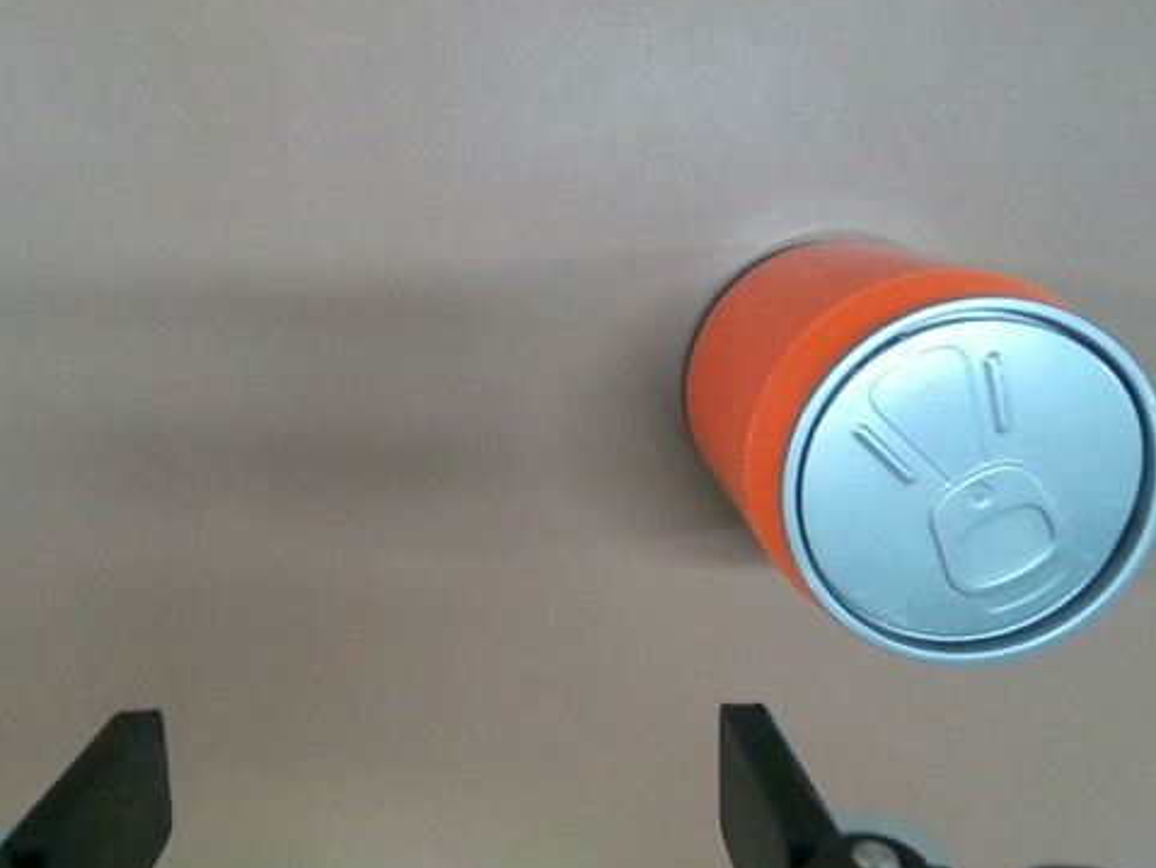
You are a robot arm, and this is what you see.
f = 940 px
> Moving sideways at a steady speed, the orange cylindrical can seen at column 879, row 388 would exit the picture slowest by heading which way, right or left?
left
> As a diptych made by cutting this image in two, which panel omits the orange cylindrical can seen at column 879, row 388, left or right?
left
